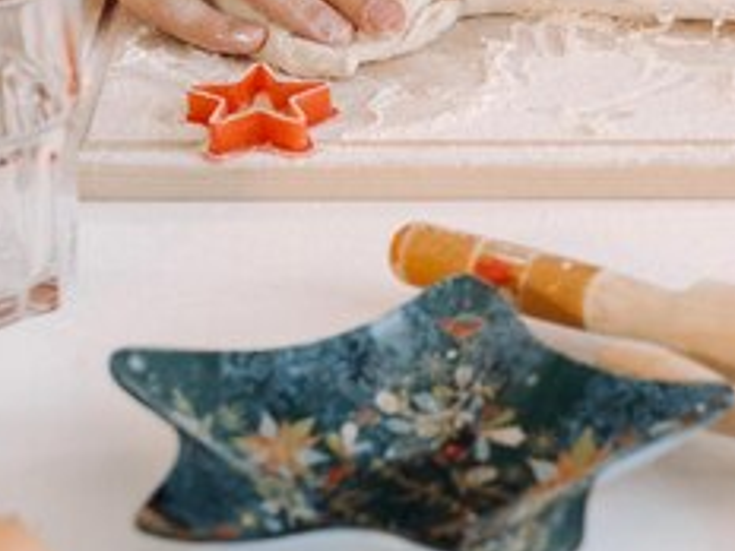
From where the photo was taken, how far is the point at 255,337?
116cm

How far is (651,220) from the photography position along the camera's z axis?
48.2 inches

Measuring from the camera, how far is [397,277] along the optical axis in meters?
1.17

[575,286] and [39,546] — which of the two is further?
[575,286]

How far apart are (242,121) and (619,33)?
0.20m

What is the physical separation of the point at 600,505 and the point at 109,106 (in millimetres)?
387

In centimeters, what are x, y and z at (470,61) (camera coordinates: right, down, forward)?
(5, -10, 134)

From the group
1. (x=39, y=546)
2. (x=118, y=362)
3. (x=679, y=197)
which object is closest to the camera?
(x=39, y=546)

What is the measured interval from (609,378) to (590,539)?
0.06 metres

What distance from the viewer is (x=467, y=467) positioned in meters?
1.02

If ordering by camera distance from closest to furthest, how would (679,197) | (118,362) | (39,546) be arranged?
1. (39,546)
2. (118,362)
3. (679,197)

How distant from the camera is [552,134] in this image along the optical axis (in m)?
1.27

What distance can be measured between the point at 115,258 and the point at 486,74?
0.20 metres

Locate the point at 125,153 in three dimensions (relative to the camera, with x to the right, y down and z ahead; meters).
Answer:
(-0.10, -0.05, 1.28)

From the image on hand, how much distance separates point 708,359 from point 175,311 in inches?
9.2

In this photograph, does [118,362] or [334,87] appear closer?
[118,362]

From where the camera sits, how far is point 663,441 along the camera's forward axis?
98cm

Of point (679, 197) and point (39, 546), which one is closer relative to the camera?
point (39, 546)

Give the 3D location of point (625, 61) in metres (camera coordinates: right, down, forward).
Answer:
(0.12, -0.10, 1.33)

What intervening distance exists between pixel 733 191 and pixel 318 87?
0.64 feet

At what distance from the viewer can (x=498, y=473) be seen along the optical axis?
102cm

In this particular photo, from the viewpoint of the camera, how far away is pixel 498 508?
3.27 ft

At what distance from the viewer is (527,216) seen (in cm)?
124
